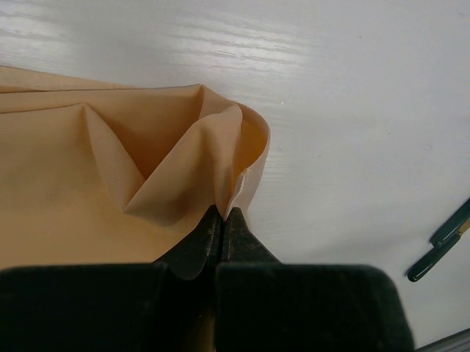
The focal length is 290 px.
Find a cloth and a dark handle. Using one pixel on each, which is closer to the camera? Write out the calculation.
Cloth: pixel (113, 169), depth ~ 15.7 cm
Dark handle: pixel (423, 265), depth ~ 34.0 cm
Depths: 15.7 < 34.0
Closer to the camera: cloth
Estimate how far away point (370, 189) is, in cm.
25.5
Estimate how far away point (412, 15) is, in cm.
19.6
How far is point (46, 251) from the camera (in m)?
0.168
